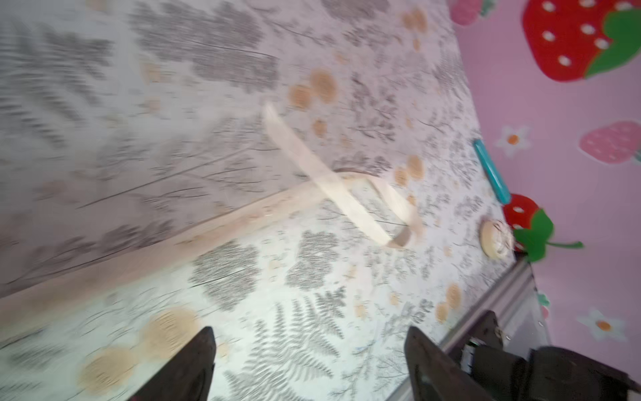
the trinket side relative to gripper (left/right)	right
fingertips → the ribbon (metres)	0.189
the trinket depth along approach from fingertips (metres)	0.267
